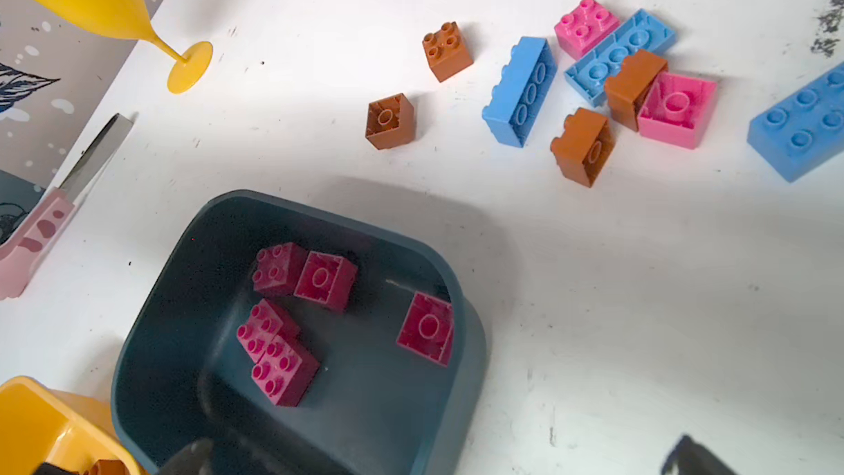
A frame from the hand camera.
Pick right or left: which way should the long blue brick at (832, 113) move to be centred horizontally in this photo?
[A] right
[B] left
[B]
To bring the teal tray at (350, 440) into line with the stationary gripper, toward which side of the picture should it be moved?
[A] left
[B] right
[B]
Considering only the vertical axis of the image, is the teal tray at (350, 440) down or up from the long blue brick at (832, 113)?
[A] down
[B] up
[A]
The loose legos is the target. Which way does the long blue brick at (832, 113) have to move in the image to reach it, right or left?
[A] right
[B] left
[B]
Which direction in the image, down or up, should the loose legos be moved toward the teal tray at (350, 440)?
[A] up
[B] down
[B]
